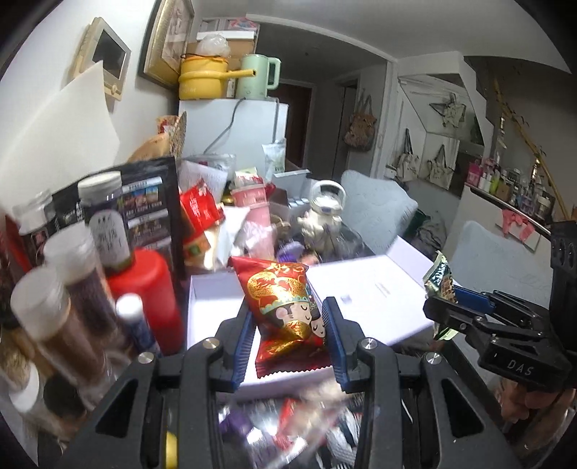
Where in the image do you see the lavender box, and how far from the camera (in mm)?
(364, 296), 378 mm

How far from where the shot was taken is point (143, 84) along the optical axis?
19.21 inches

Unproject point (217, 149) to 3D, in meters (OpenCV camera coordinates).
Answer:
(-0.321, -0.434, 0.918)

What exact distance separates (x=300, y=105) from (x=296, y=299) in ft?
13.448

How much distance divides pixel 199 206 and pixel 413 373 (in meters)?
0.525

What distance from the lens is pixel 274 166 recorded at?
2.261 ft

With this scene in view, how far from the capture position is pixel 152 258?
0.263 meters

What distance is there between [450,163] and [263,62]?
2.404 m

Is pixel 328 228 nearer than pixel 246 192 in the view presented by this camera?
No

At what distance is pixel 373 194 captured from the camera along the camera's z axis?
81.1cm

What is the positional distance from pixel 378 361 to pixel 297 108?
4.116 metres

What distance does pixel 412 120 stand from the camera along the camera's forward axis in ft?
5.646

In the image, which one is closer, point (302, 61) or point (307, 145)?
point (302, 61)

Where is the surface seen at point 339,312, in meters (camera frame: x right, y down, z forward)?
(0.025, 0.032, 0.099)

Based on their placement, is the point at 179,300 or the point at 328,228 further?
the point at 328,228

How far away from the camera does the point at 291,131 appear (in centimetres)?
359.5

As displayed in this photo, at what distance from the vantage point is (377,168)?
188.1 cm

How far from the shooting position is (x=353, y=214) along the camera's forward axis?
872 millimetres
